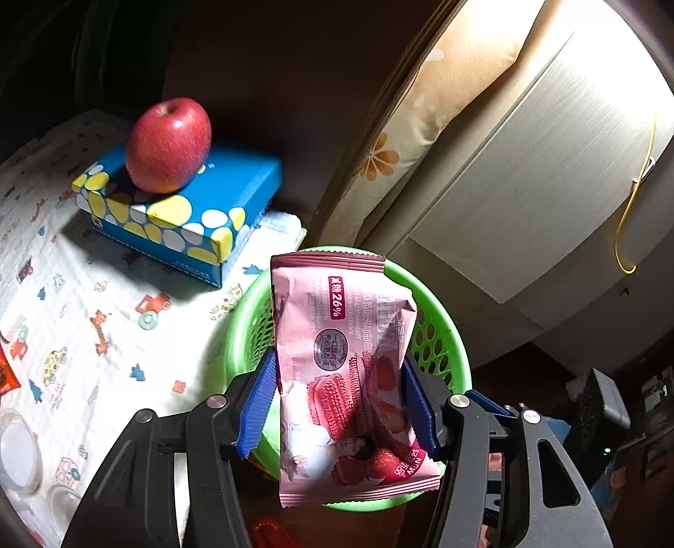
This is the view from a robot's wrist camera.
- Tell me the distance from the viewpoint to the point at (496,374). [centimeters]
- 114.2 centimeters
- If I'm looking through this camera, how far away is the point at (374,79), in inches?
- 7.8 inches
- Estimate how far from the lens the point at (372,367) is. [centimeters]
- 11.1 centimeters
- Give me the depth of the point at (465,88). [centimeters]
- 36.4 centimeters
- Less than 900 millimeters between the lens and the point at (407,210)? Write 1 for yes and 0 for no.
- 1
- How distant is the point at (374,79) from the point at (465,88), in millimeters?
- 342 millimeters
